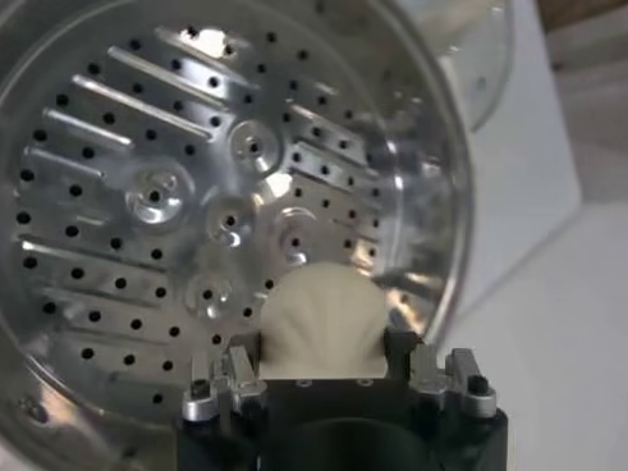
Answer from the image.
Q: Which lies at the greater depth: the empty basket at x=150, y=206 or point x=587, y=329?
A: Point x=587, y=329.
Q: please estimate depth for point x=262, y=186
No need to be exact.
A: Approximately 29 centimetres.
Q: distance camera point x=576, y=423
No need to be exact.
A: Approximately 41 centimetres.
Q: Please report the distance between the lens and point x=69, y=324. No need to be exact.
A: Approximately 24 centimetres.
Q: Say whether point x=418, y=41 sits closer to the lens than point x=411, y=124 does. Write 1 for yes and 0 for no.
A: 1
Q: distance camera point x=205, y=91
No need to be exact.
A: Approximately 26 centimetres.
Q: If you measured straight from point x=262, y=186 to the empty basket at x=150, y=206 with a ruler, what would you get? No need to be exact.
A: Approximately 7 centimetres.
